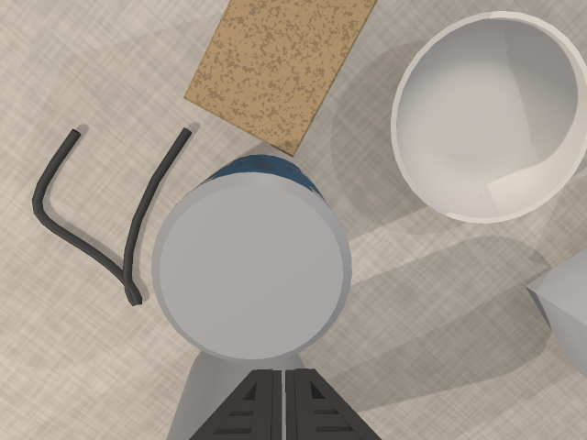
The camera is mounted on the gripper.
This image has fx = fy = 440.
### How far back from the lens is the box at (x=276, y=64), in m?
Approx. 0.160 metres.

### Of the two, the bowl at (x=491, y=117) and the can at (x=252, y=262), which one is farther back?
The bowl.

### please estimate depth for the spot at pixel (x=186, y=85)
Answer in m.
Approx. 0.250 metres.

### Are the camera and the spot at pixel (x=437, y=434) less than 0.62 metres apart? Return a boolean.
True

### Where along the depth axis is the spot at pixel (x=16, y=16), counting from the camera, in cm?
Approx. 23.9 centimetres.

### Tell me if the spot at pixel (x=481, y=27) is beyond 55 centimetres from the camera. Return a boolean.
False

